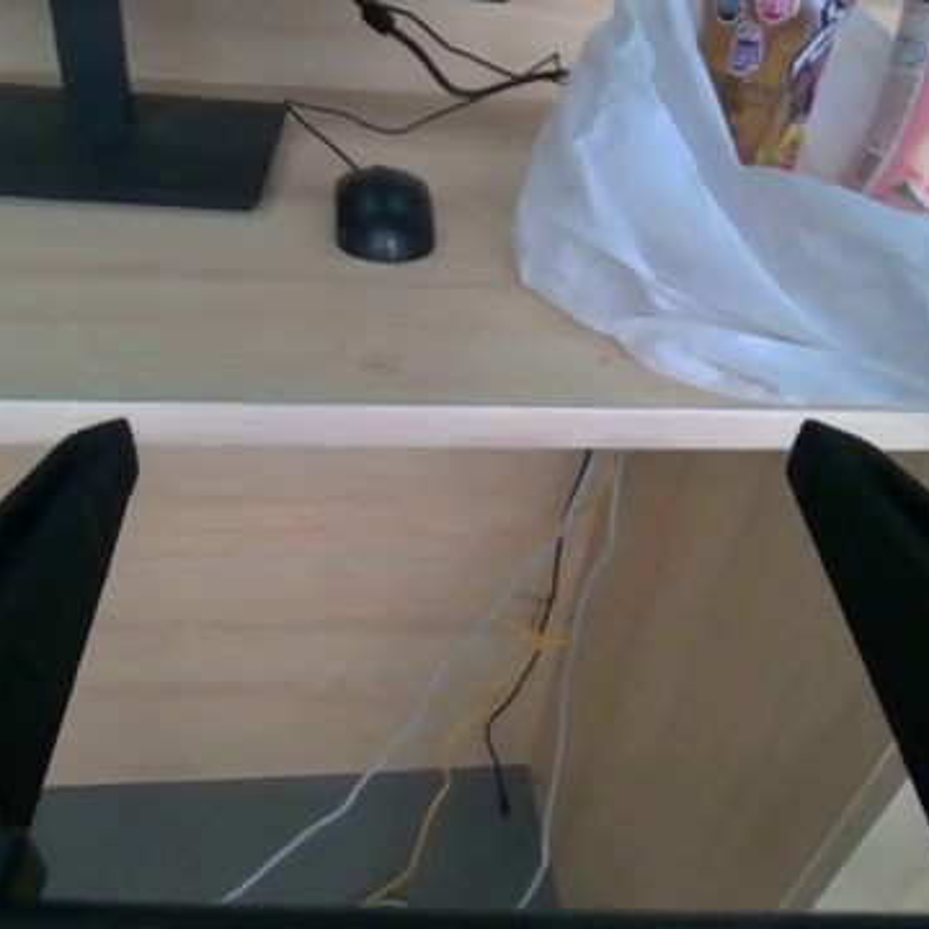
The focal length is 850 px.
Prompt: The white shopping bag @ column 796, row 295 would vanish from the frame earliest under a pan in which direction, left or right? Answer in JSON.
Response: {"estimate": "left"}

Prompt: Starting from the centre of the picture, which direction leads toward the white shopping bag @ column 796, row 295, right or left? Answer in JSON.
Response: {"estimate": "right"}

